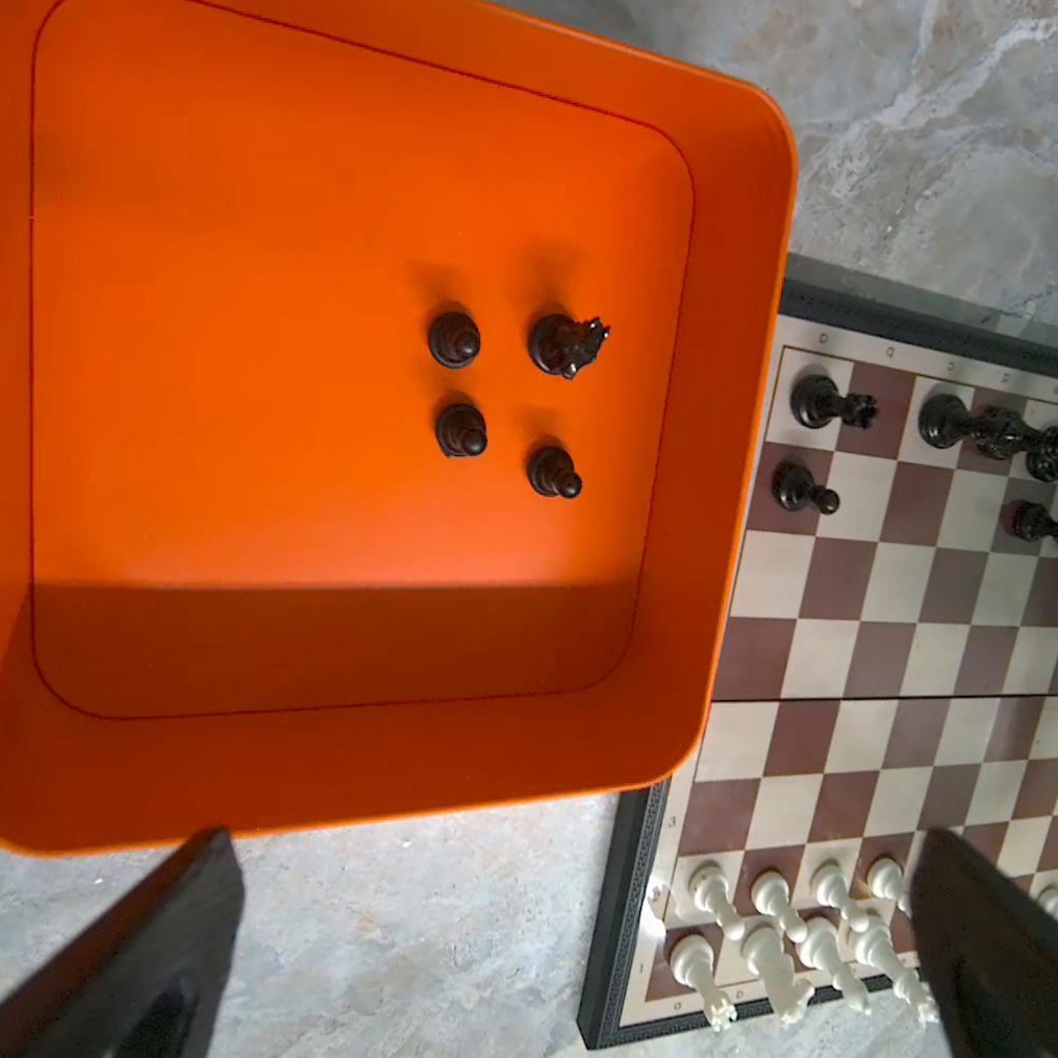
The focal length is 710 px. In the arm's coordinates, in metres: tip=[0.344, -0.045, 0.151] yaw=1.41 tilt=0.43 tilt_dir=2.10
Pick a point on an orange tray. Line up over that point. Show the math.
Orange tray: at (279, 621)
Spot straight below the gripper: (419, 542)
Offset right in the picture ≈ -0.042 m
Offset up in the picture ≈ -0.019 m
Picture right, in the arm's axes = (cos(yaw), sin(yaw)) = (cos(1.41), sin(1.41)) = (0.160, 0.987)
Picture up, in the arm's axes = (-sin(yaw), cos(yaw)) = (-0.987, 0.160)
Move = offset right × picture right + offset up × picture up = -0.042 × (0.160, 0.987) + (-0.019) × (-0.987, 0.160) = (0.012, -0.044) m
Goal = tip + move = (0.344, -0.045) + (0.012, -0.044) = (0.356, -0.089) m
Length of the move = √(0.012² + (-0.044)²) = 0.046 m
Lined up to begin with (within 0.02 m)? 0.046 ≥ 0.02, so no
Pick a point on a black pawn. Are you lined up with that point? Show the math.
Black pawn: at (550, 470)
Spot straight below the gripper: (419, 542)
Offset right in the picture ≈ 0.041 m
Offset up in the picture ≈ 0.021 m
Picture right, in the arm's axes = (cos(yaw), sin(yaw)) = (cos(1.41), sin(1.41)) = (0.160, 0.987)
Picture up, in the arm's axes = (-sin(yaw), cos(yaw)) = (-0.987, 0.160)
Move = offset right × picture right + offset up × picture up = 0.041 × (0.160, 0.987) + 0.021 × (-0.987, 0.160) = (-0.014, 0.044) m
Goal = tip + move = (0.344, -0.045) + (-0.014, 0.044) = (0.330, -0.001) m
Length of the move = √((-0.014)² + 0.044²) = 0.046 m
Lined up (within 0.02 m)? 0.046 ≥ 0.02, so no
